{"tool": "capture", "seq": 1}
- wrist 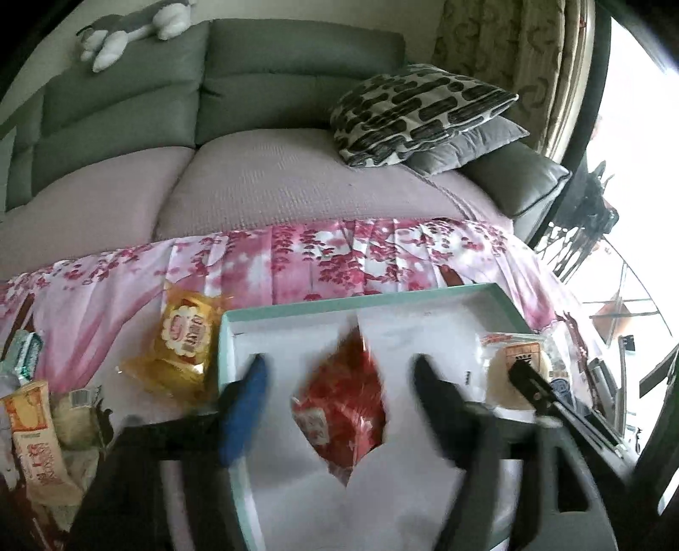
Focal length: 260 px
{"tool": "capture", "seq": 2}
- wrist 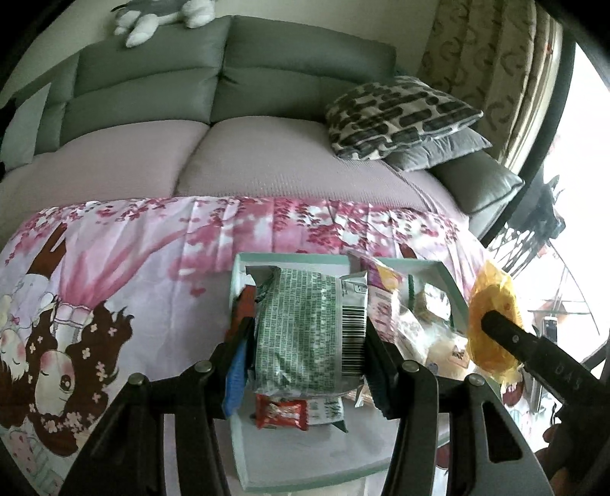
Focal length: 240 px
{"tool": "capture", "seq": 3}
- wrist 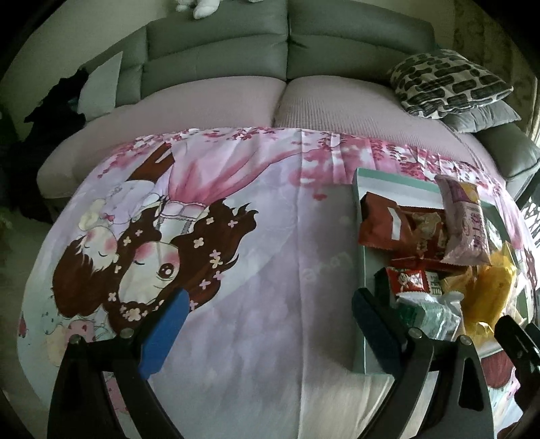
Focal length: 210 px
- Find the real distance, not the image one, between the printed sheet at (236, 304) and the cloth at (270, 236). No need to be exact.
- Approximately 3 inches.
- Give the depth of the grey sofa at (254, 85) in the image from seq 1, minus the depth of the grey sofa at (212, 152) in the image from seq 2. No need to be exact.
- 5 inches.
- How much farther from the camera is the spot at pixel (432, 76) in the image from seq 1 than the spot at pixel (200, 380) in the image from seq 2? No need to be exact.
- 13 inches.
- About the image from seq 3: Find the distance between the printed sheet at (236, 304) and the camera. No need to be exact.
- Approximately 7 inches.
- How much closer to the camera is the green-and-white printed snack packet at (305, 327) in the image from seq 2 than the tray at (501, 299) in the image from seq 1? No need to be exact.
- 6 inches.
